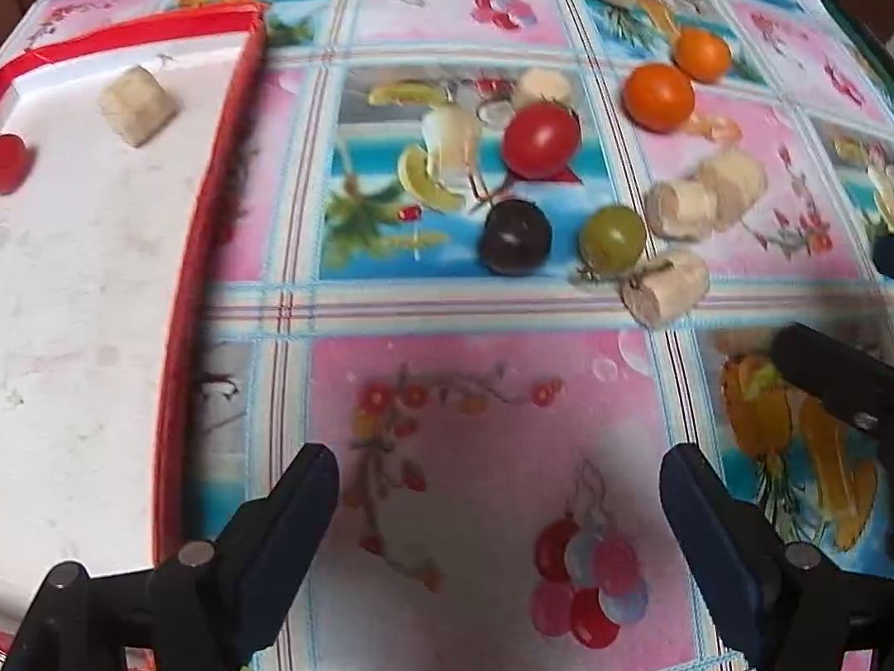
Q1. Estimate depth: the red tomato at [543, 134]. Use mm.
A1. Close to 189 mm.

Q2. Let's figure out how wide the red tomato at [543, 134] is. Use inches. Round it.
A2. 1 in, roughly.

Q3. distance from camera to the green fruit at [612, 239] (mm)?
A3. It's roughly 177 mm from the lens.

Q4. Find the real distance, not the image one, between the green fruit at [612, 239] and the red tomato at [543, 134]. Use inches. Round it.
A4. My estimate is 2 in.

